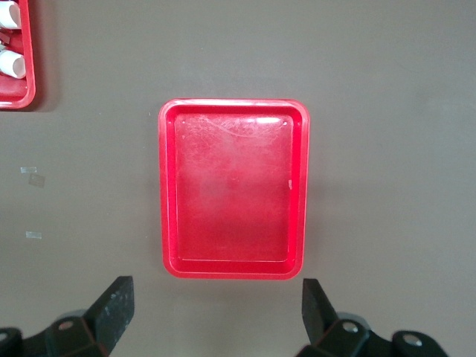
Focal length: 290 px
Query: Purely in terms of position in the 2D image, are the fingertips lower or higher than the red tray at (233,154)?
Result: lower
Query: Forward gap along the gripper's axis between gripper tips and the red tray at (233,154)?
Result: about 0.385 meters
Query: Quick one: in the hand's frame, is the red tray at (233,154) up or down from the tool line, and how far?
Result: 0.063 meters up
